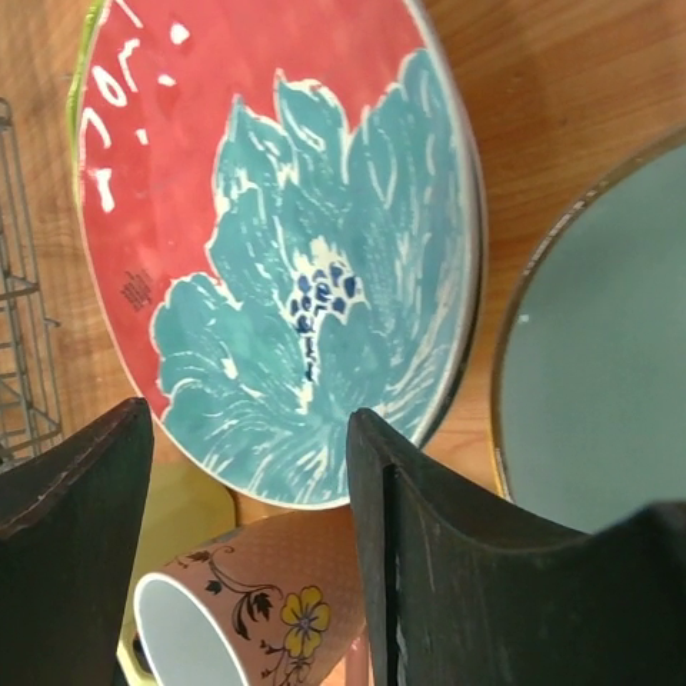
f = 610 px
If the hand keeps moving straight where it points, how far until the fingertips are level with the plate at x=270, y=135 in centimetres?
11.3
What lateral offset separates the plate at x=270, y=135 from the gripper's fingertips in centimetres? Positive means right.
+0.5
